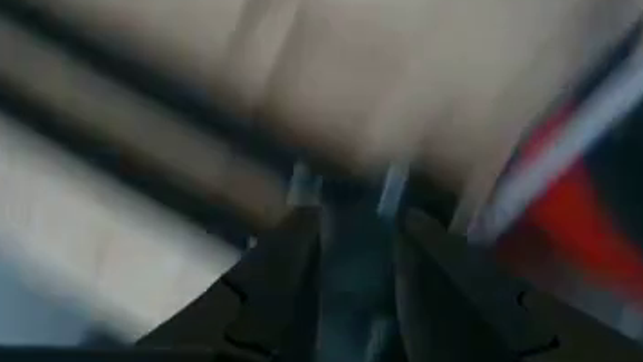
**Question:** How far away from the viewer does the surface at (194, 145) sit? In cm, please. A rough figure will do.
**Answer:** About 27 centimeters from the camera.

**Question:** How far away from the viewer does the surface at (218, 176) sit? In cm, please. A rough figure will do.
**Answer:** About 28 centimeters from the camera.

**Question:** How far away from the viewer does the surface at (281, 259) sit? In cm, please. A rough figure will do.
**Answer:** About 8 centimeters from the camera.

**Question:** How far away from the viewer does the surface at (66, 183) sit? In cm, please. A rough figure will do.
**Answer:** About 32 centimeters from the camera.

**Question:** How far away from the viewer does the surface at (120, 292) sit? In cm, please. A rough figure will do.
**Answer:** About 36 centimeters from the camera.

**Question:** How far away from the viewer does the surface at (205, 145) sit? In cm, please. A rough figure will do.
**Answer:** About 27 centimeters from the camera.

